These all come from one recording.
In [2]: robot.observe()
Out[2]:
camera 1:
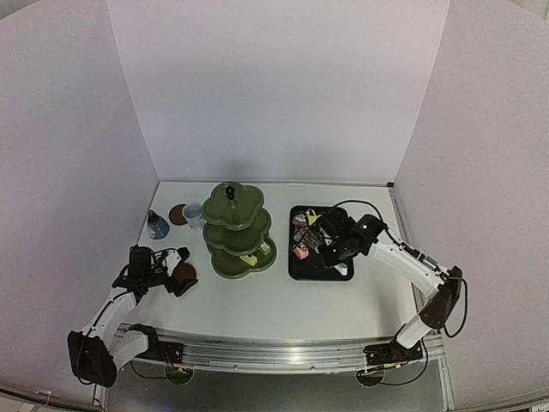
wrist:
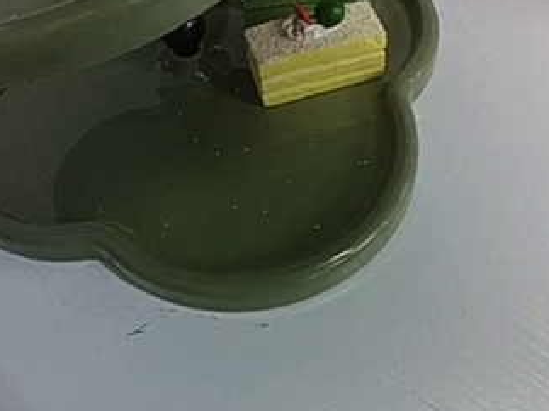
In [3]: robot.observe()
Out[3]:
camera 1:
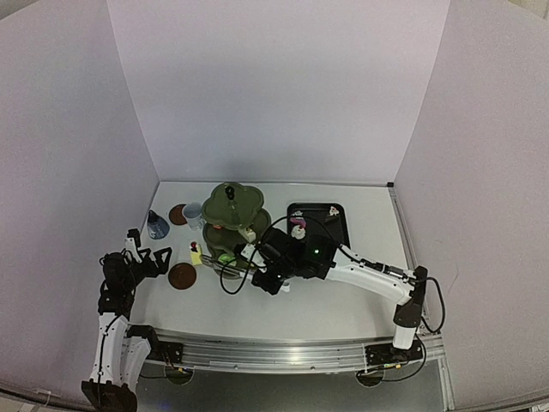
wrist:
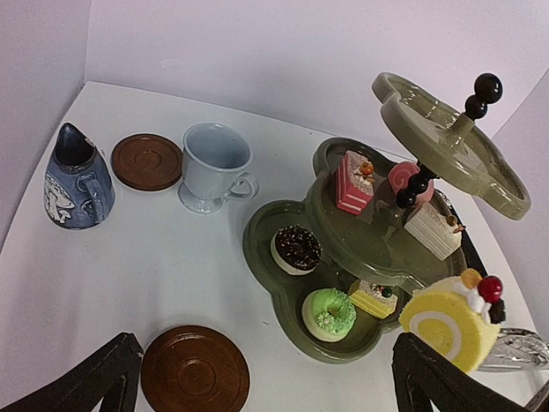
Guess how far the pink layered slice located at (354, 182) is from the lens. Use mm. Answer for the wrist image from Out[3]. 287 millimeters.
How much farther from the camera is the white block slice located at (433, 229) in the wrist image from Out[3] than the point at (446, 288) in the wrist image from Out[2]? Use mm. 67 millimeters.
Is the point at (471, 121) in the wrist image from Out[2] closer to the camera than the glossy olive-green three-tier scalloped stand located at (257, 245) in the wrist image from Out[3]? Yes.
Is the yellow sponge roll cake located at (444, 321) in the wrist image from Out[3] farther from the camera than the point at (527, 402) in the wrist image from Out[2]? No.
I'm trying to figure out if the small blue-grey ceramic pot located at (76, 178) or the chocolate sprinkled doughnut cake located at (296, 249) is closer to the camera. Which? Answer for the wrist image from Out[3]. The small blue-grey ceramic pot.
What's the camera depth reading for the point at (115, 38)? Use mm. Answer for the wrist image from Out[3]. 440 millimeters.
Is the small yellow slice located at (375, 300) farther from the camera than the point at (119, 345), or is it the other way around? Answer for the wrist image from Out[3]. The small yellow slice located at (375, 300).
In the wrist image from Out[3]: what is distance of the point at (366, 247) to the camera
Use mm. 276 millimeters.
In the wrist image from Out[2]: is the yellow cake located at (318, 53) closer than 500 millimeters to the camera Yes.
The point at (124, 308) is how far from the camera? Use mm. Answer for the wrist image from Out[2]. 241 millimeters.
